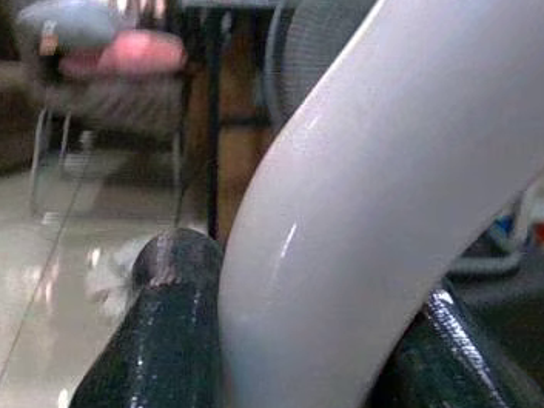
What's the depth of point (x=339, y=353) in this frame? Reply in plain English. Point (x=339, y=353) sits 6.6cm from the camera.
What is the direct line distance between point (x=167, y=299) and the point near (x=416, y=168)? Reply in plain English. In the real scene, point (x=167, y=299) and the point near (x=416, y=168) are separated by 3.1cm, point to point.
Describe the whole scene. A large, smooth, pale curved object fills much of the view, with dark, glossy gripper fingers at the bottom. Behind it is a blurry indoor space with a shiny floor, a metal-legged chair holding pink and grayish items, and what looks like a fan.
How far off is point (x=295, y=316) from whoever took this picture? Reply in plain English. From the viewpoint of this photo, point (x=295, y=316) is 6.5cm away.
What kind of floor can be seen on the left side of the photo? It is a shiny, light-colored tiled floor.
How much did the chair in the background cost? The photo doesn't show the chair's price, so I can't tell.
